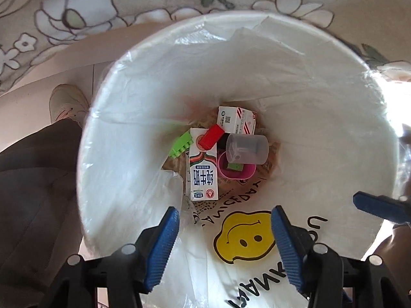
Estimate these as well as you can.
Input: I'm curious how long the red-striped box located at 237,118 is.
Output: 0.064 m
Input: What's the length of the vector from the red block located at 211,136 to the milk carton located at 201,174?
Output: 0.063 m
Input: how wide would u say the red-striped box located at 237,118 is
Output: 0.043 m
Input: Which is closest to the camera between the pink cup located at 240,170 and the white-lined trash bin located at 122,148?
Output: the white-lined trash bin
